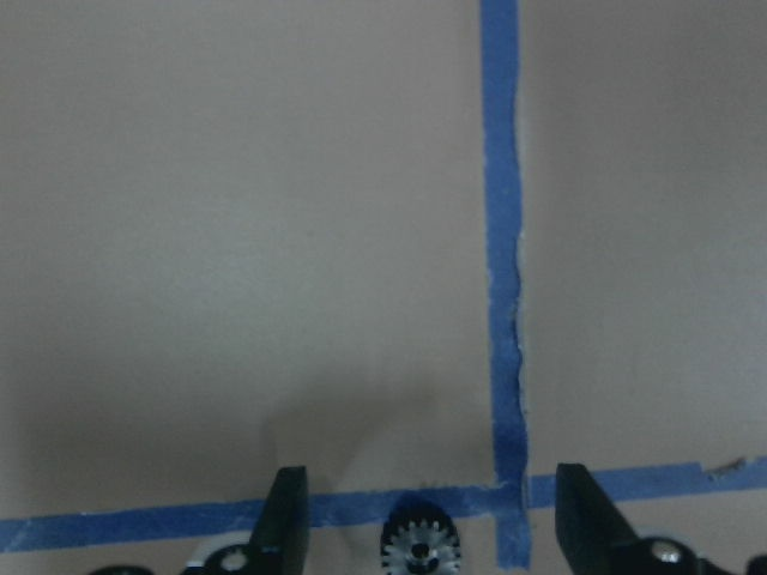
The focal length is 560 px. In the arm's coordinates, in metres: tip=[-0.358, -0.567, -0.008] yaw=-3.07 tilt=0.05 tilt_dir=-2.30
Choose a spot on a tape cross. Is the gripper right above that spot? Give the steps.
Tape cross: pixel (511, 489)
Spot straight below the gripper: (429, 488)
Offset right in the image ≈ 0.023 m
Offset up in the image ≈ -0.001 m
Image right, in the arm's axes = (cos(yaw), sin(yaw)) = (cos(-3.07), sin(-3.07)) = (-0.997, -0.072)
Image up, in the arm's axes = (-sin(yaw), cos(yaw)) = (0.072, -0.997)
Move = offset right · image right + offset up · image up = 0.023 · (-0.997, -0.072) + (-0.001) · (0.072, -0.997) = (-0.023, -0.001) m
Goal = tip + move = (-0.358, -0.567) + (-0.023, -0.001) = (-0.381, -0.568) m
Length of the move = √((-0.023)² + (-0.001)²) = 0.023 m
Lined up (within 0.02 m)? 0.023 ≥ 0.02, so no
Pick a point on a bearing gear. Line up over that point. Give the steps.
Bearing gear: pixel (418, 550)
Spot straight below the gripper: (429, 488)
Offset right in the image ≈ -0.003 m
Offset up in the image ≈ -0.015 m
Image right, in the arm's axes = (cos(yaw), sin(yaw)) = (cos(-3.07), sin(-3.07)) = (-0.997, -0.072)
Image up, in the arm's axes = (-sin(yaw), cos(yaw)) = (0.072, -0.997)
Move = offset right · image right + offset up · image up = -0.003 · (-0.997, -0.072) + (-0.015) · (0.072, -0.997) = (0.002, 0.015) m
Goal = tip + move = (-0.358, -0.567) + (0.002, 0.015) = (-0.356, -0.552) m
Length of the move = √(0.002² + 0.015²) = 0.015 m
Lined up before the move (within 0.02 m)? 0.015 < 0.02, so yes
